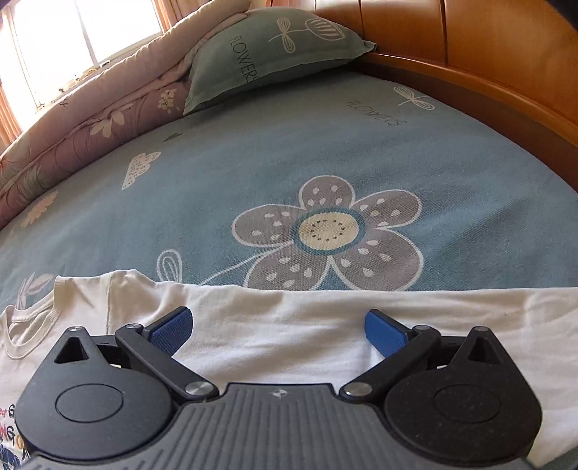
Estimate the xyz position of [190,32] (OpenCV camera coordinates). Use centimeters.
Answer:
(-22.5, -54.6, 49.3)

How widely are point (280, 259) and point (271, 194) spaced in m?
0.09

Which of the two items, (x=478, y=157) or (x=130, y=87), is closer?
(x=478, y=157)

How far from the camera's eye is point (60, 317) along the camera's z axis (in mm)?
205

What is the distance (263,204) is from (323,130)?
16.1 centimetres

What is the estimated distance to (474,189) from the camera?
196 mm

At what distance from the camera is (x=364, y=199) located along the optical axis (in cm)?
22.7

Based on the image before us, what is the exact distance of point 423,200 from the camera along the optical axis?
0.672 ft

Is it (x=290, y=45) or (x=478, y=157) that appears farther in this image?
(x=290, y=45)

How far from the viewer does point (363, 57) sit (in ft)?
1.59

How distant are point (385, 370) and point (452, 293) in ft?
0.34

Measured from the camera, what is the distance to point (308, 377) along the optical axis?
0.428ft

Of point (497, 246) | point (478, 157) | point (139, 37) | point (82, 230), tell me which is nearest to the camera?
point (497, 246)

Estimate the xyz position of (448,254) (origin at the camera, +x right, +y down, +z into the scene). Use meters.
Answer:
(0.117, 0.005, 0.161)

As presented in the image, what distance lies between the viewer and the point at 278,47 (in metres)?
0.45

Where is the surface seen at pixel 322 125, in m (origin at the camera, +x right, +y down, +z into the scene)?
(0.061, -0.172, 0.349)

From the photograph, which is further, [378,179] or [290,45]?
[290,45]

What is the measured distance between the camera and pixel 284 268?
0.20 metres

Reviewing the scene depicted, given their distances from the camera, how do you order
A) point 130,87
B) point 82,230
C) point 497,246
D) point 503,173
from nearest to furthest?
point 497,246, point 503,173, point 82,230, point 130,87

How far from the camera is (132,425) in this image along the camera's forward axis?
0.04 meters

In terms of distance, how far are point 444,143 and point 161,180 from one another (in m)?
0.37

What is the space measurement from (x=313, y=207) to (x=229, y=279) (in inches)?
3.84

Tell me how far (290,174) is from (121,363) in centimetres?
24.4
